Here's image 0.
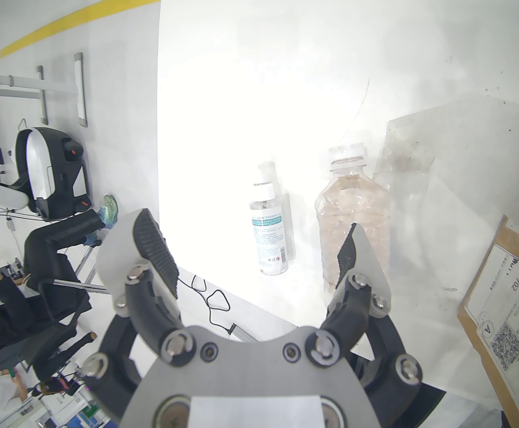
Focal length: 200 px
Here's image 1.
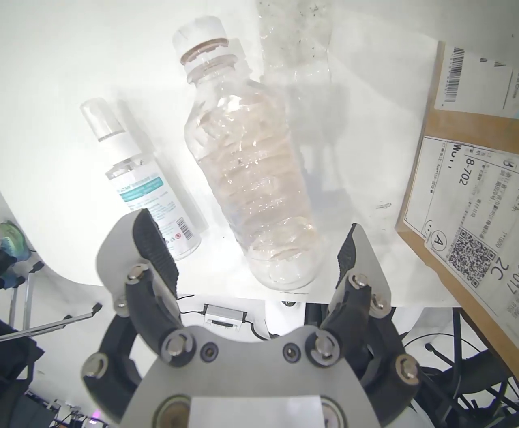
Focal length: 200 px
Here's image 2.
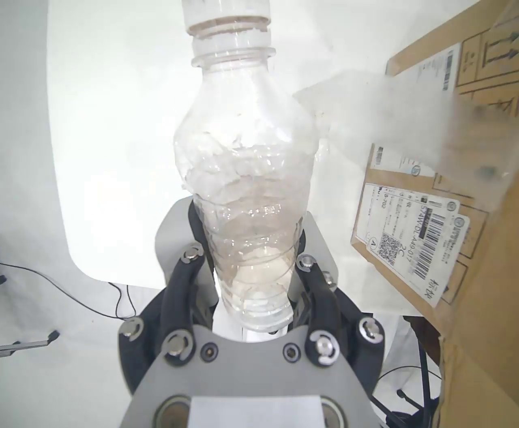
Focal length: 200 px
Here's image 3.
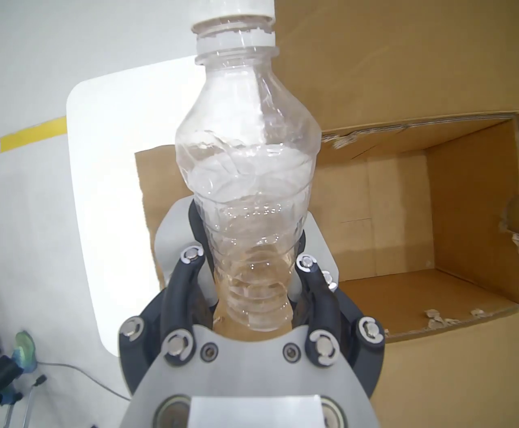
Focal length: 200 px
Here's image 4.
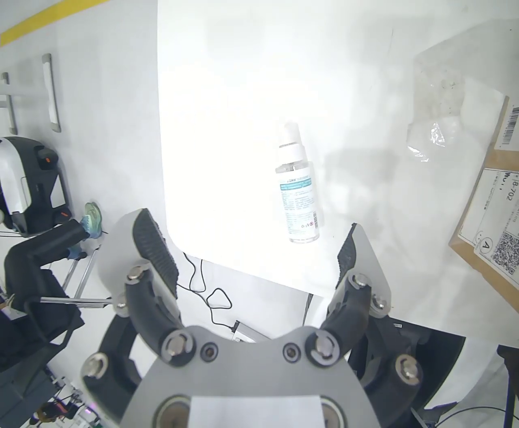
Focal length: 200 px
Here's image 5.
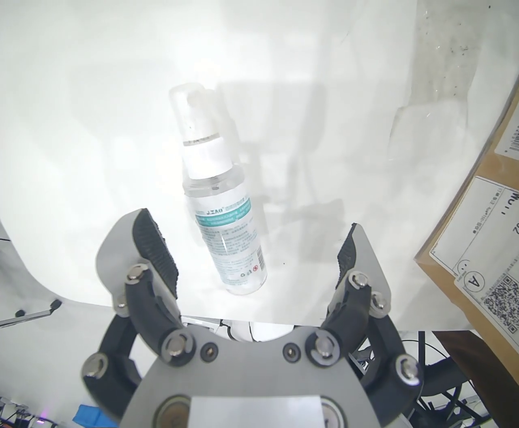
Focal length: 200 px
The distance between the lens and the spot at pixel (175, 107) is 0.1 m.
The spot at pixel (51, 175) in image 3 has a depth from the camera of 1.0 m.
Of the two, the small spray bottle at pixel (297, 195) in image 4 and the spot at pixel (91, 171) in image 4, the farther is the spot at pixel (91, 171) in image 4.
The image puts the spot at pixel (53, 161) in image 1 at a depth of 0.2 m.
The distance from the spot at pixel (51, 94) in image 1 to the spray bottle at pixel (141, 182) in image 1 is 0.1 m.
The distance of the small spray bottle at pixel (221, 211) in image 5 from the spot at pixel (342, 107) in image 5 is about 0.1 m.
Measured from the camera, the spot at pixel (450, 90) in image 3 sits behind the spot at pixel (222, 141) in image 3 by 0.1 m.
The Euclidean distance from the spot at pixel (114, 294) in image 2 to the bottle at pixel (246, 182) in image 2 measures 1.3 m.
